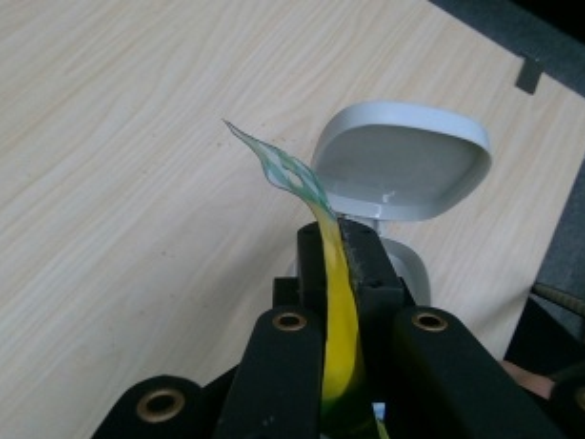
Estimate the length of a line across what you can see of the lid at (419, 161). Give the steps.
Real span ≈ 7.3 cm
Edge pixels: (315, 155), (488, 166)
Span in the image = √((488 - 315)² + (166 - 155)²) = 173 px
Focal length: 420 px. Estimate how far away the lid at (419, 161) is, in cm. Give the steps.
Distance = focal length × real span / span in the image = 420 × 7.3 / 173 = 17.7 cm
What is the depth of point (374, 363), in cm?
8.2
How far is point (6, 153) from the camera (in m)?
0.311
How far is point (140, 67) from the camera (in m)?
0.355
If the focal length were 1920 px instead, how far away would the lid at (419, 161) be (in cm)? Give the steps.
Distance = focal length × real span / span in the image = 1920 × 7.3 / 173 = 81.0 cm
